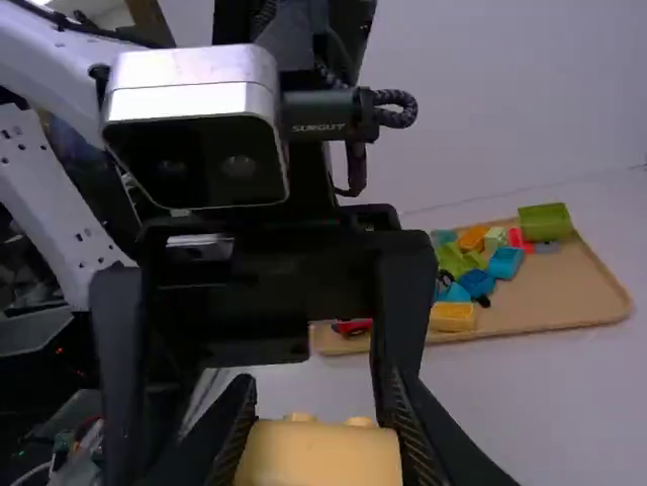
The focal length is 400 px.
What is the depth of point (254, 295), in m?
0.15
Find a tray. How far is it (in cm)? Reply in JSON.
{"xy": [564, 289], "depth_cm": 48.8}
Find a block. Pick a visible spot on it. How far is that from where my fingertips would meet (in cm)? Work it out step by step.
Where the fingertips would meet: pixel (327, 393), depth ≈ 9.5 cm
Block: pixel (448, 316), depth ≈ 47.8 cm
Forward = object depth − fingertip depth = 47.8 − 9.5 = 38.3 cm
Right of the fingertips ≈ 14.8 cm
Down from the fingertips ≈ 4.8 cm
Straight-line distance = √(forward² + right² + down²) = √(38.3² + 14.8² + 4.8²) = 41.3 cm
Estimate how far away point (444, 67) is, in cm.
68.9
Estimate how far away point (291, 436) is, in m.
0.08
